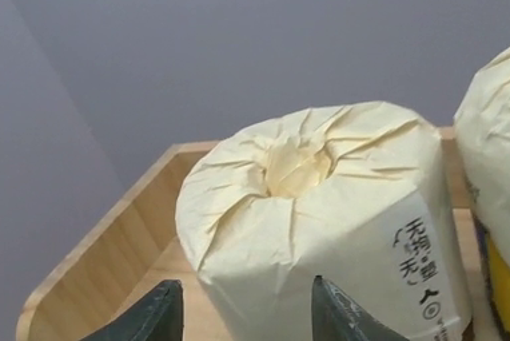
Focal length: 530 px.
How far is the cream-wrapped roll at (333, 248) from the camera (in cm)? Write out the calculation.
True span ≈ 10.0 cm
Endpoints: (203, 288), (450, 214)
Apparent span = √((450 − 203)² + (288 − 214)²) = 258 px
Distance = focal length × true span / apparent span = 530 × 10.0 / 258 = 20.5 cm
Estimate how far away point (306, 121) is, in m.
0.248
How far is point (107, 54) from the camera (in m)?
0.689
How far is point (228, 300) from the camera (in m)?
0.199
